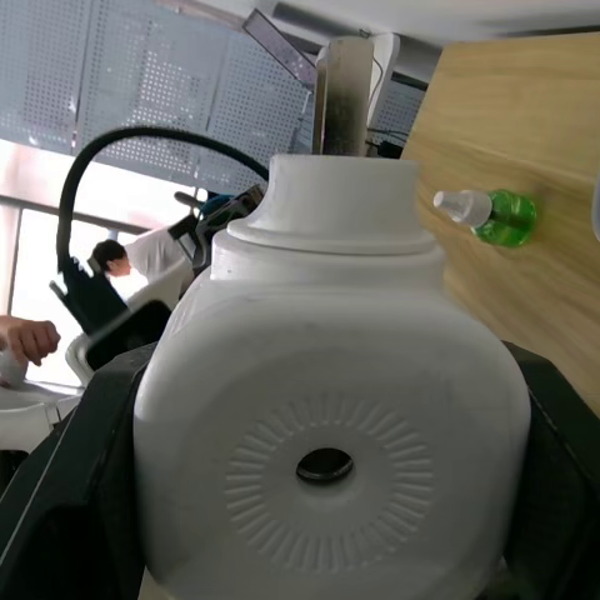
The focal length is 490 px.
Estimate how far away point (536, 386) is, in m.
0.071
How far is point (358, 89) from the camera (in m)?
0.073
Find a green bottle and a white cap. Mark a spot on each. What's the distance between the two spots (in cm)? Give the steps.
Green bottle: pixel (501, 215), depth: about 39.1 cm
White cap: pixel (469, 206), depth: about 39.0 cm
Offset in the image plane: about 2.8 cm
Depth offset = 39.1 - 39.0 = 0.1 cm
Total distance = sqrt(offset in the image plane^2 + depth offset^2) = sqrt(2.8^2 + 0.1^2) = 2.8 cm
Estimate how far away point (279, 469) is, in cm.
6.9
